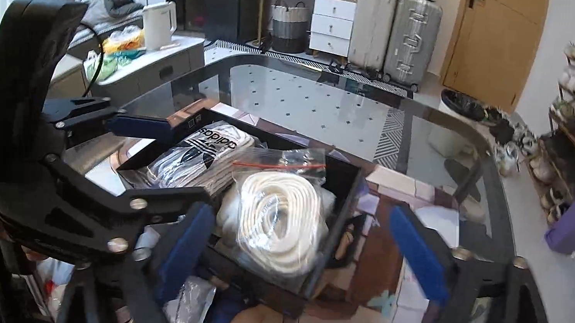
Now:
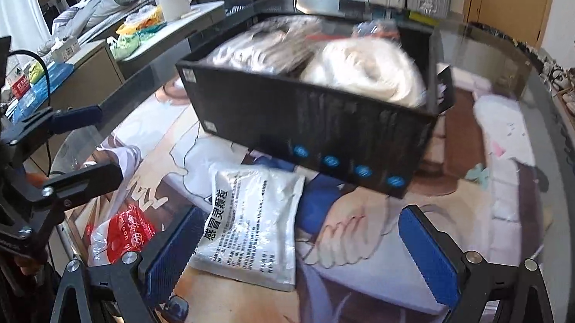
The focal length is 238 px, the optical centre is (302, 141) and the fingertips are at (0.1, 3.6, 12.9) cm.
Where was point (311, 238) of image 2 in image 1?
out of view
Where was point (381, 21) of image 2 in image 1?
[313, 148]
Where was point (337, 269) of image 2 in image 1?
out of view
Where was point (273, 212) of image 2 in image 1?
[187, 314]
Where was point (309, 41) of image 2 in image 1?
[234, 168]
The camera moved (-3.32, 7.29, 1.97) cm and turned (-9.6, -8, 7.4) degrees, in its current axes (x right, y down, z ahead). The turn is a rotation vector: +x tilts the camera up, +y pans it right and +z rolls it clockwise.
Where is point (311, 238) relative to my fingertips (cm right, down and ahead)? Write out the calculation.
Match in image 1: out of view, so can't triangulate
Depth by eye ≈ 13.5 cm
Right of the camera ≈ 0.5 cm
Down from the camera ≈ 5.8 cm
Offset = (right, down, depth) − fingertips = (0.5, 5.8, 13.5) − (0.1, 3.6, 12.9) = (0.4, 2.2, 0.6) cm
If I closed now, would that point be between the fingertips? no
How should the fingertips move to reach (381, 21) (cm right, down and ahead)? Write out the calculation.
Match in image 1: (313, 148)
Lens distortion: too large to triangulate
Depth by eye ≈ 17.6 cm
Right of the camera ≈ 6.8 cm
Down from the camera ≈ -10.3 cm
Offset = (right, down, depth) − fingertips = (6.8, -10.3, 17.6) − (0.1, 3.6, 12.9) = (6.7, -13.9, 4.7) cm
If I closed now, would that point be between the fingertips? no
